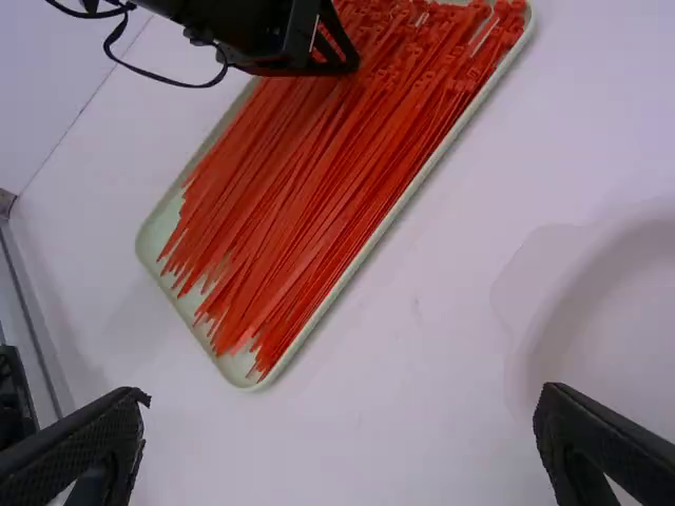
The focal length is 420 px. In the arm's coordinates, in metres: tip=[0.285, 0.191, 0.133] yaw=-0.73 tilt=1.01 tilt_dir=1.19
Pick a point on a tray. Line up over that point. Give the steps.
Tray: pixel (158, 227)
Spot straight below the gripper: (490, 440)
Gap right in the picture: about -0.311 m
Gap up in the picture: about 0.224 m
Picture right, in the arm's axes = (cos(yaw), sin(yaw)) = (cos(-0.73), sin(-0.73)) = (0.745, -0.667)
Picture up, in the arm's axes = (-sin(yaw), cos(yaw)) = (0.667, 0.745)
Move = gap right * picture right + gap up * picture up = -0.311 * (0.745, -0.667) + 0.224 * (0.667, 0.745) = (-0.082, 0.374) m
Target = tip + move = (0.285, 0.191) + (-0.082, 0.374) = (0.203, 0.565) m
Length of the move = sqrt((-0.082)^2 + 0.374^2) = 0.383 m
Lined up to begin with (within 0.02 m)? 0.383 >= 0.02, so no
